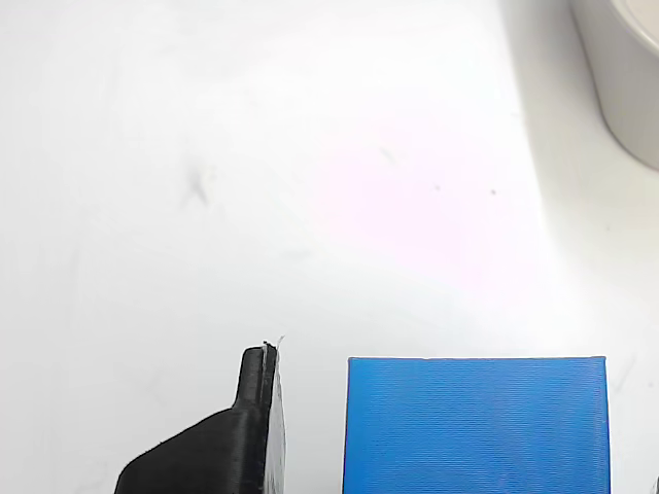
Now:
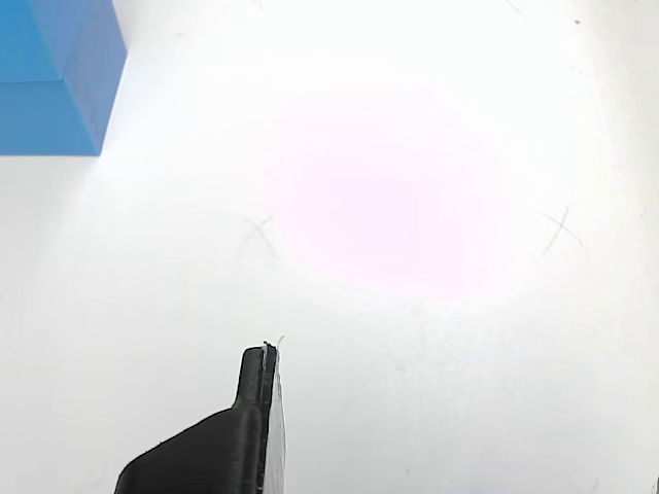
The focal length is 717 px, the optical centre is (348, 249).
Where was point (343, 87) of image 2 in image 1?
out of view
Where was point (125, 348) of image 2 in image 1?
out of view
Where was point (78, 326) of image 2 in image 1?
out of view
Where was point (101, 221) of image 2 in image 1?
out of view
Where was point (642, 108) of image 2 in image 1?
out of view
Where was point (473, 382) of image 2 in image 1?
out of view
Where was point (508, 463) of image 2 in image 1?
out of view
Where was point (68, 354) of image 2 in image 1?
out of view
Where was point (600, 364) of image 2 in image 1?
out of view
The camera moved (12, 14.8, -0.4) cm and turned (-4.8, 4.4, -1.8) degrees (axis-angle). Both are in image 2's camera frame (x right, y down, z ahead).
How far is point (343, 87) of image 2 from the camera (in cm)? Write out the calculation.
In image 1: out of view, so can't triangulate
Depth: about 25.7 cm
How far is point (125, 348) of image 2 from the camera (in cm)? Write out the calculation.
In image 1: out of view, so can't triangulate
Depth: about 21.2 cm
